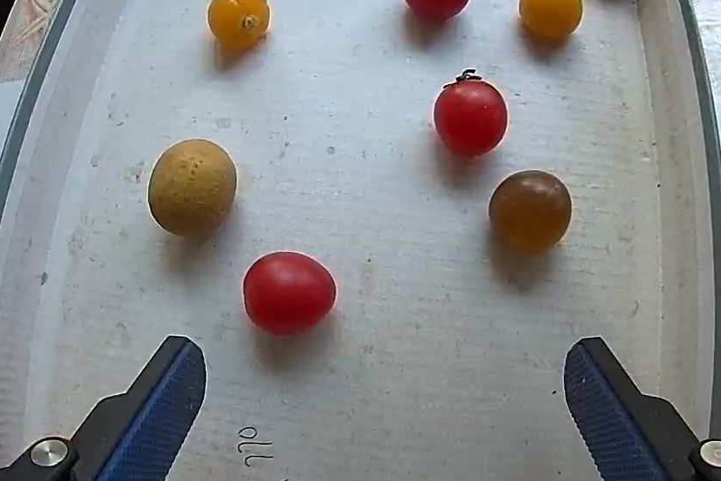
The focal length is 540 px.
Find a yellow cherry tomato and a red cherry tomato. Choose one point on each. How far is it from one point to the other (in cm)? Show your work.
Yellow cherry tomato: at (240, 14), depth ≈ 16.5 cm
Red cherry tomato: at (472, 116), depth ≈ 14.9 cm
Difference across the image ≈ 8.2 cm
Depth difference = 16.5 - 14.9 = 1.6 cm
Total distance = sqrt(difference across the image^2 + depth difference^2) = sqrt(8.2^2 + 1.6^2) = 8.4 cm
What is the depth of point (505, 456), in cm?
13.8
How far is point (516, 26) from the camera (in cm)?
18.0
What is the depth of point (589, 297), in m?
0.151
